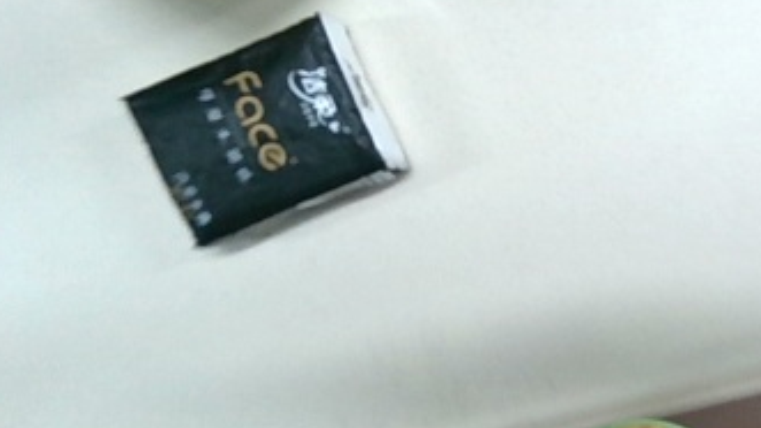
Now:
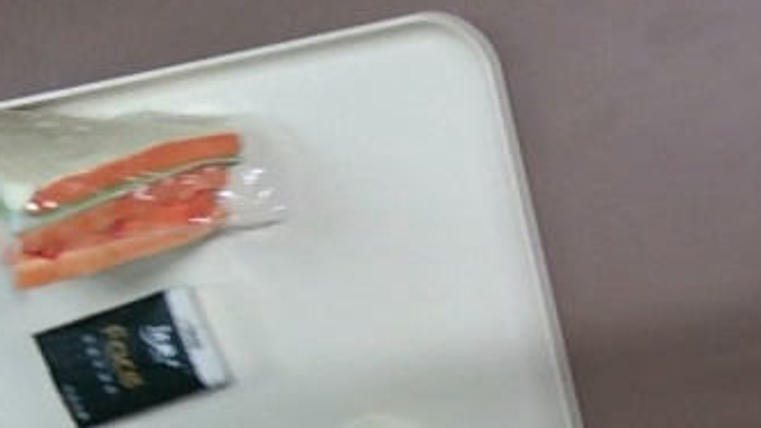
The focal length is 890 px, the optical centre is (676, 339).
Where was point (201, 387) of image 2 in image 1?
[371, 170]
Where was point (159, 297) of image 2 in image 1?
[310, 25]
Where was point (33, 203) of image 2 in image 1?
out of view
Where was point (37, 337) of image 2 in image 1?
[130, 100]
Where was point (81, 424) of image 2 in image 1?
[201, 237]
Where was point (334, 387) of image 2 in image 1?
[563, 171]
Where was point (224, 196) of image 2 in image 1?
out of view
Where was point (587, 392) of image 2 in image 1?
out of view
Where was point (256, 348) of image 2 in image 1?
[446, 117]
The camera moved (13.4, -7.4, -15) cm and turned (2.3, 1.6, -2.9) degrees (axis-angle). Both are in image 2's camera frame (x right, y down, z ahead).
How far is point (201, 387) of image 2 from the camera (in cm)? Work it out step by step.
In image 1: (371, 170)
Lens distortion: small
With the camera's turn undone = (371, 170) rotated by (-2.3, -1.6, 2.9) degrees = (353, 189)
Parallax in y = 189 - 387 = -198 px
Pixels from centre = 189 - 339 = -150 px
Depth = (focal length × move down - pixels from centre × move ahead) / parallax = (890 × (-7.4) - (-150) × (-15)) / (-198) = (-6586 - 2250) / (-198) = -8836 / (-198) = 44.6 cm
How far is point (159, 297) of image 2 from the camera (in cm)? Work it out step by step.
In image 1: (310, 25)
Lens distortion: small
With the camera's turn undone = (310, 25) rotated by (-2.3, -1.6, 2.9) degrees = (301, 43)
Parallax in y = 43 - 297 = -254 px
Pixels from centre = 43 - 339 = -296 px
Depth = (focal length × move down - pixels from centre × move ahead) / parallax = (890 × (-7.4) - (-296) × (-15)) / (-254) = (-6586 - 4440) / (-254) = -11026 / (-254) = 43.4 cm
